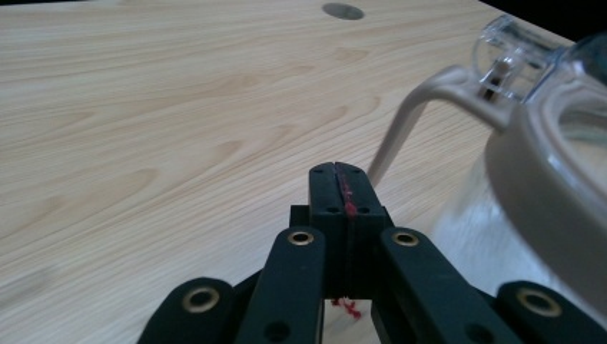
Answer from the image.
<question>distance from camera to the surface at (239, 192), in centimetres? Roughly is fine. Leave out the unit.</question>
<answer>16</answer>
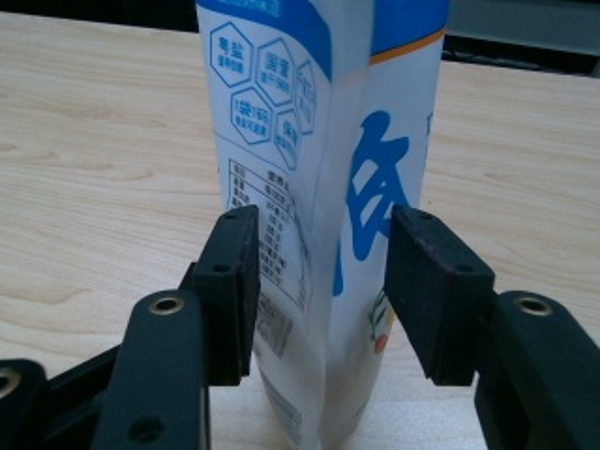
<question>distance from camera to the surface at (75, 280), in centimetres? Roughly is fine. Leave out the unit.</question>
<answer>21</answer>
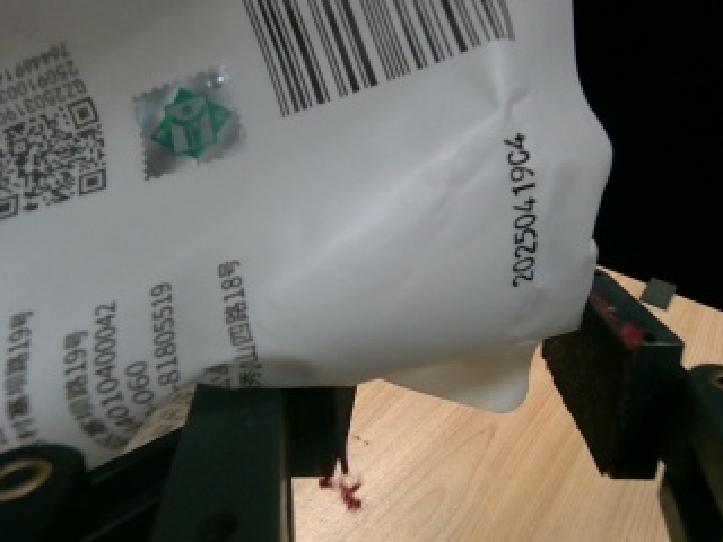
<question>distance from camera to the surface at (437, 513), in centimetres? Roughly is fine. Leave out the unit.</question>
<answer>21</answer>
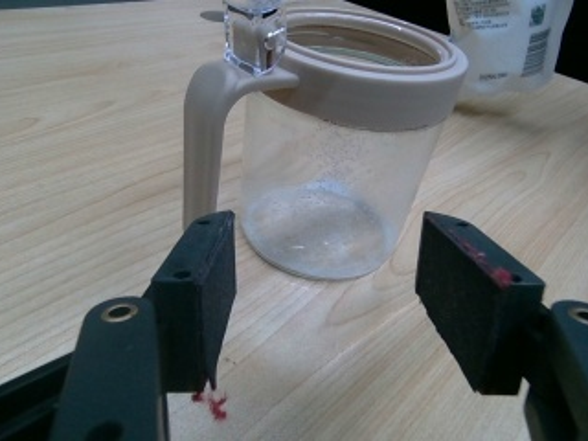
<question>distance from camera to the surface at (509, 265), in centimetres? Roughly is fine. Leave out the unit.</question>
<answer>8</answer>
